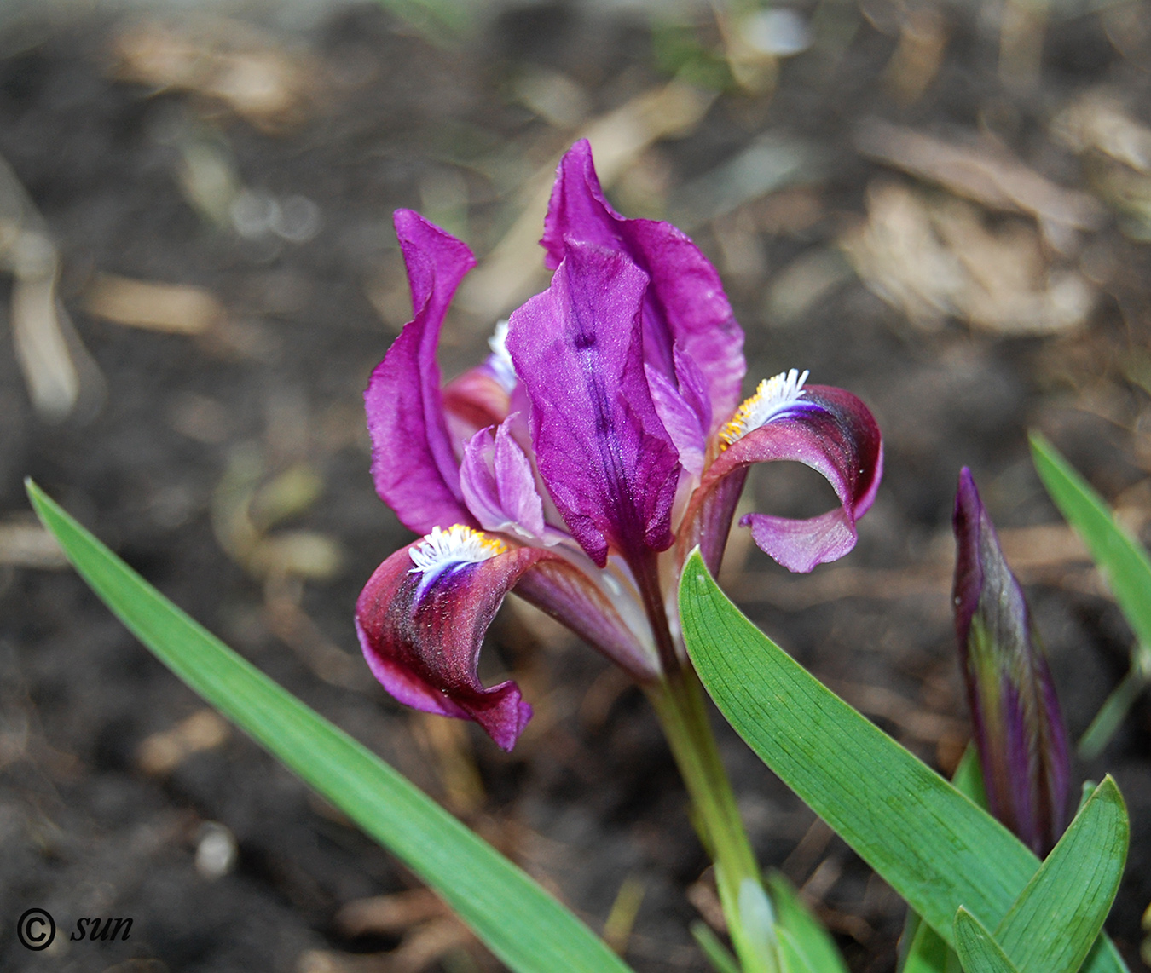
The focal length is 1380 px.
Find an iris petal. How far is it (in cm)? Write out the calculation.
Location: (595, 405)
Endpoints: (569, 246), (625, 557)
Size in pixels = sqrt((625 - 569)^2 + (557 - 246)^2) = 316 px
Real size ≈ 3.3 cm
Distance from the camera = focal length * real size / size in pixels = 1380 * 3.3 / 316 = 14.4 cm
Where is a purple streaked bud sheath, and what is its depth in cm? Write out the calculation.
Location: (1006, 684)
Endpoints: (964, 467), (1044, 854)
Size in pixels = sqrt((1044 - 964)^2 + (854 - 467)^2) = 395 px
Real size ≈ 4.5 cm
Distance from the camera = focal length * real size / size in pixels = 1380 * 4.5 / 395 = 15.7 cm
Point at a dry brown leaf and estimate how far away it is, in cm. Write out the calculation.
Location: (963, 267)
Endpoints: (852, 230), (1089, 311)
Size in pixels = sqrt((1089 - 852)^2 + (311 - 230)^2) = 250 px
Real size ≈ 5.3 cm
Distance from the camera = focal length * real size / size in pixels = 1380 * 5.3 / 250 = 29.3 cm
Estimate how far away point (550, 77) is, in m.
0.354
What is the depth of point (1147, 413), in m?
0.260
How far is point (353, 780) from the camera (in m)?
0.165
